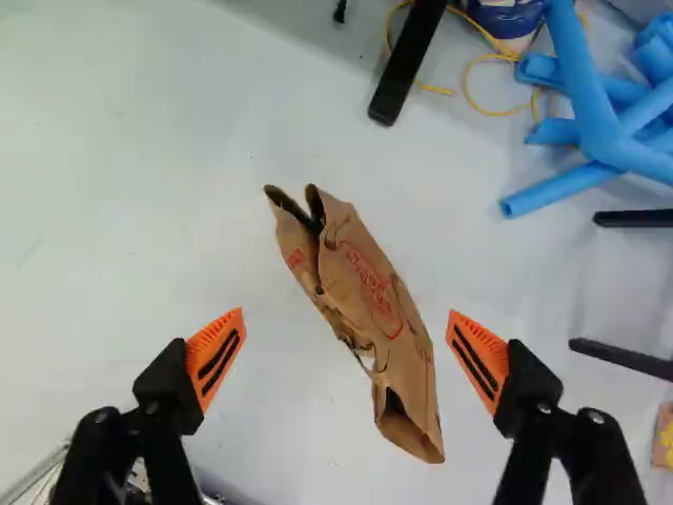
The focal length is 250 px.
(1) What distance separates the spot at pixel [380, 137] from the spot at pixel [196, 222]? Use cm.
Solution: 45.5cm
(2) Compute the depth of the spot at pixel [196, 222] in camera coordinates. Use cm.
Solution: 54.3cm
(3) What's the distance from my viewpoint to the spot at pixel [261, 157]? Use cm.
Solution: 55.3cm
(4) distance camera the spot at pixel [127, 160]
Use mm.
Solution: 517mm
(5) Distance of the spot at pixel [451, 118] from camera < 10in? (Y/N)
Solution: N
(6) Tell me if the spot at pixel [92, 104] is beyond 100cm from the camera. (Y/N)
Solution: N
